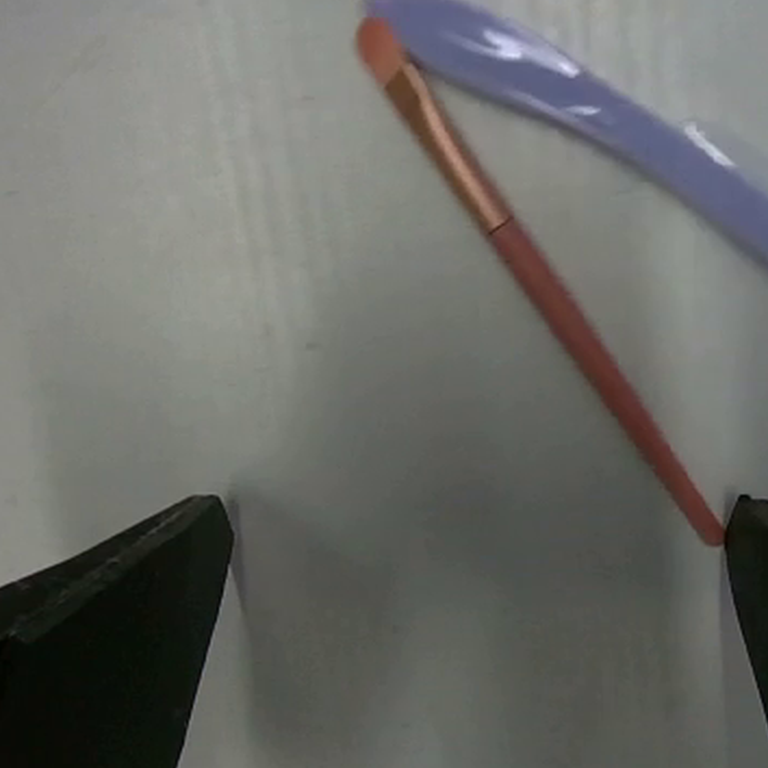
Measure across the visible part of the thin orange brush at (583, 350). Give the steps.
Real size: about 10.5 cm
Endpoints: (360, 21), (716, 545)
Apparent size = sqrt((716 - 360)^2 + (545 - 21)^2) = 633 px
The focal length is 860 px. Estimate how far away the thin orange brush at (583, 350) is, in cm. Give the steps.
Depth = focal length * real size / apparent size = 860 * 10.5 / 633 = 14.3 cm
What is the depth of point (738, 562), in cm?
14.0
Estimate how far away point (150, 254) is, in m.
0.145
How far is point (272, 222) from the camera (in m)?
0.142
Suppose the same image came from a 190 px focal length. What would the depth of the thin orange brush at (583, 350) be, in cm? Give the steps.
Depth = focal length * real size / apparent size = 190 * 10.5 / 633 = 3.2 cm
